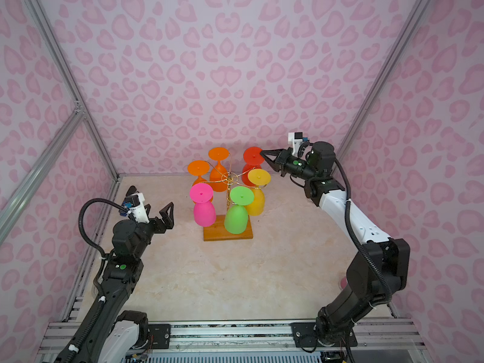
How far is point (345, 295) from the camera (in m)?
0.575
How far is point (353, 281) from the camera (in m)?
0.506
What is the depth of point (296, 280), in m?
0.872
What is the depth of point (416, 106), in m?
0.758
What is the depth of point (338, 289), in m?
0.849
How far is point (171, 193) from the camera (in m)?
1.152
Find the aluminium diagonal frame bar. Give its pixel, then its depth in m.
(77, 117), 0.888 m
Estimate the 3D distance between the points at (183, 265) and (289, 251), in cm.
44.4
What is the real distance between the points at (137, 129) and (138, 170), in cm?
26.6
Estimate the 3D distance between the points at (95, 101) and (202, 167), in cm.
57.1
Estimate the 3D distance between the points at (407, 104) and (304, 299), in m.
0.784
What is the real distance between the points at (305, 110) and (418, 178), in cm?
47.9
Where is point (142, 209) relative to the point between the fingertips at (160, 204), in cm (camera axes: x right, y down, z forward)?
-2.9, 1.1, -10.6
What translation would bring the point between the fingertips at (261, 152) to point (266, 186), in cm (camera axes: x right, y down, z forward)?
0.6, 11.9, -5.1
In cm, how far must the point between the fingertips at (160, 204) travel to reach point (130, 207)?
14.1
